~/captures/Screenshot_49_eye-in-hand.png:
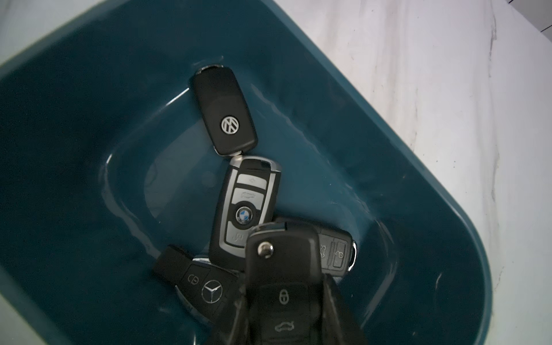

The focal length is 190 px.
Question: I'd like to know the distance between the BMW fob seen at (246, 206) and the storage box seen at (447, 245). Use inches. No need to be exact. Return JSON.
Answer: {"answer_in": 5}

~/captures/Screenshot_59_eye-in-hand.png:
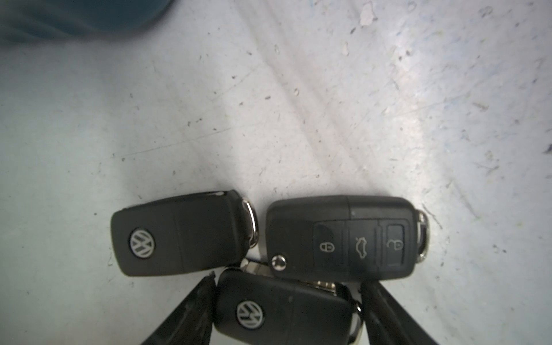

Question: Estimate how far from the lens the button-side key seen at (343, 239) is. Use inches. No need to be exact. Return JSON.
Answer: {"answer_in": 3}

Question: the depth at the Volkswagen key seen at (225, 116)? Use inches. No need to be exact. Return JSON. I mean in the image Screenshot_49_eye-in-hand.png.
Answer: {"answer_in": 5}

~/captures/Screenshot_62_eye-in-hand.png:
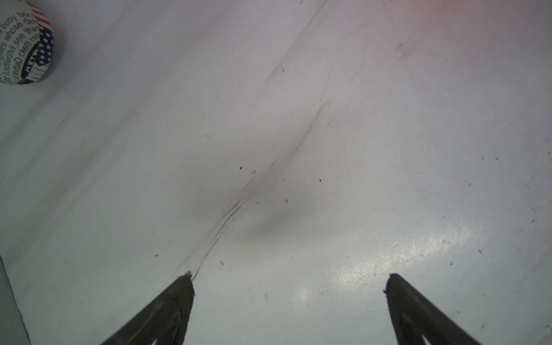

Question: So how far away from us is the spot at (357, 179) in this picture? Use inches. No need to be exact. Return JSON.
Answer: {"answer_in": 6}

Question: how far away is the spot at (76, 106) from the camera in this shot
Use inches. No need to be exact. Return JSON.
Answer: {"answer_in": 6}

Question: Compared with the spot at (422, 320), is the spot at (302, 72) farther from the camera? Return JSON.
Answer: {"answer": true}

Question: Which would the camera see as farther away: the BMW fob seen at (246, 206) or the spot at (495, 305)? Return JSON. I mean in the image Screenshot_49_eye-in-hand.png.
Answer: {"answer": "spot at (495, 305)"}

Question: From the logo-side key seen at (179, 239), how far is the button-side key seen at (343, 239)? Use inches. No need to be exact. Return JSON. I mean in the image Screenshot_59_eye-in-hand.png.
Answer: {"answer_in": 3}

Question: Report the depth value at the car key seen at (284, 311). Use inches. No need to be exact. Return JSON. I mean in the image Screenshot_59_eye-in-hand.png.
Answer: {"answer_in": 3}

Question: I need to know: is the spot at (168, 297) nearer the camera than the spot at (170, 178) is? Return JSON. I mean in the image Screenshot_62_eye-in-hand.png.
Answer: {"answer": true}

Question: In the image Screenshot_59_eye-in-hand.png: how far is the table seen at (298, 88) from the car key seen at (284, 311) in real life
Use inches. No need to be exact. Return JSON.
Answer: {"answer_in": 4}

